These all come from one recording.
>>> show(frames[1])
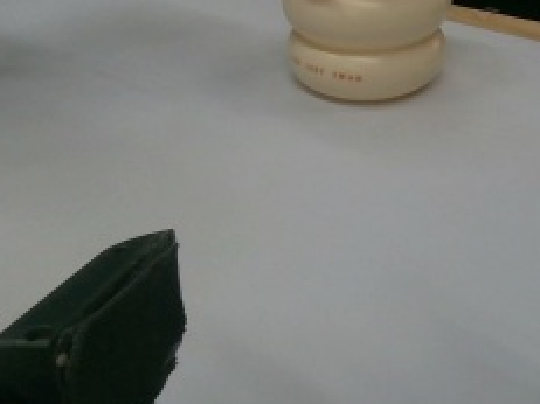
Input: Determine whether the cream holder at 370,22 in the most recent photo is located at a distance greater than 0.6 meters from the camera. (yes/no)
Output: no
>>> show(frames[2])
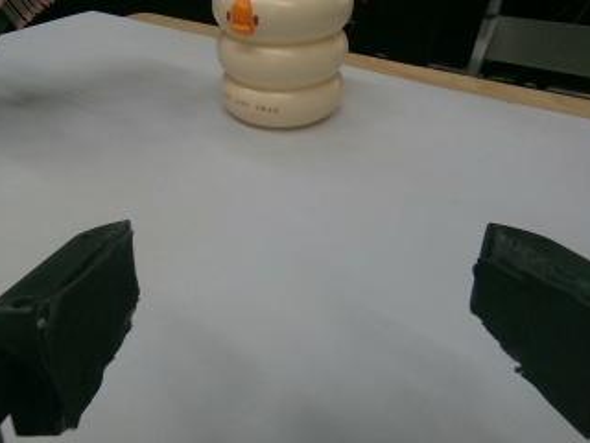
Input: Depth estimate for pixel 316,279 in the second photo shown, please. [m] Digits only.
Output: 0.202
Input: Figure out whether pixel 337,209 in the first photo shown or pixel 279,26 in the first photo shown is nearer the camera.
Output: pixel 337,209 in the first photo shown
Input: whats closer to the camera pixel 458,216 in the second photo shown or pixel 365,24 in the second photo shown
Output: pixel 458,216 in the second photo shown
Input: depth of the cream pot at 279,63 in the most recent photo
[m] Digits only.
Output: 0.279
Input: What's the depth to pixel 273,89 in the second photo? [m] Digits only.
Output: 0.294
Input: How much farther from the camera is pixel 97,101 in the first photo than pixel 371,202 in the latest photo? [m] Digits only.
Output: 0.094
